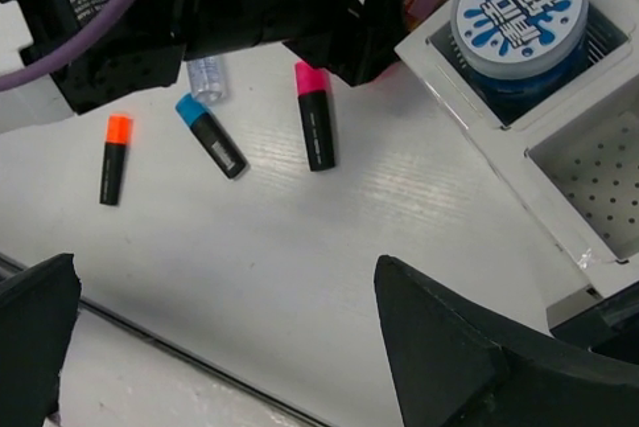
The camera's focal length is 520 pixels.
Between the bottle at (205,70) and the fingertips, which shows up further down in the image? The fingertips.
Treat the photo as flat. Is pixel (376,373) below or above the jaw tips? Below.
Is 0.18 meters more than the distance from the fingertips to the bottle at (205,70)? No.
